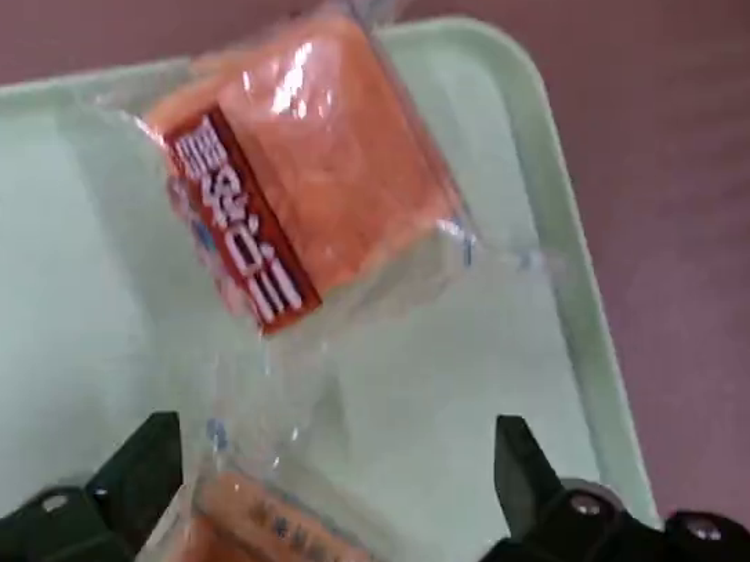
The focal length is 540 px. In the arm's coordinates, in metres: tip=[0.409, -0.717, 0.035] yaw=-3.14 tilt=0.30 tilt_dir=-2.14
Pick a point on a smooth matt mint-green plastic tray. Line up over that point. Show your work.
Smooth matt mint-green plastic tray: pixel (89, 325)
Going straight down, the gripper lands at: (332, 404)
Error right in the picture ≈ -0.083 m
Error up in the picture ≈ 0.028 m
Picture right, in the arm's axes = (cos(yaw), sin(yaw)) = (cos(-3.14), sin(-3.14)) = (-1.000, -0.002)
Picture up, in the arm's axes = (-sin(yaw), cos(yaw)) = (0.002, -1.000)
Move = error right × picture right + error up × picture up = -0.083 × (-1.000, -0.002) + 0.028 × (0.002, -1.000) = (0.083, -0.028) m
Target = tip + move = (0.409, -0.717) + (0.083, -0.028) = (0.492, -0.745) m
Length of the move = √(0.083² + (-0.028)²) = 0.088 m
Lined up to begin with (within 0.02 m)? 0.088 ≥ 0.02, so no
